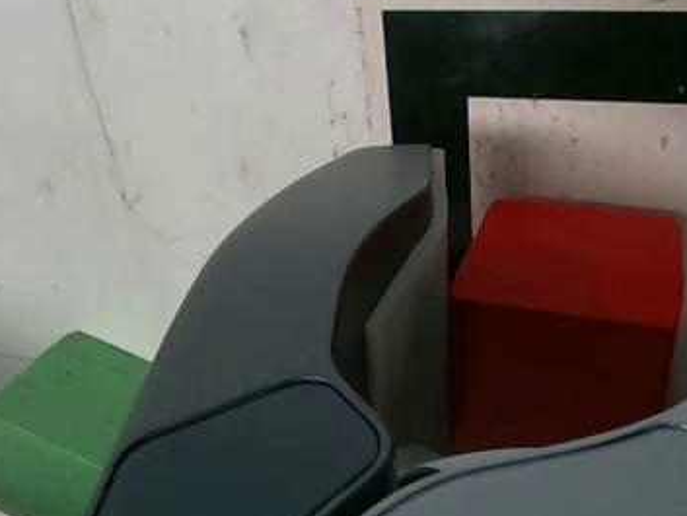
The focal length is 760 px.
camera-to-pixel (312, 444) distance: 71 mm
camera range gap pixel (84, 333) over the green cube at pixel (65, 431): 32 mm
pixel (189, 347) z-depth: 84 mm
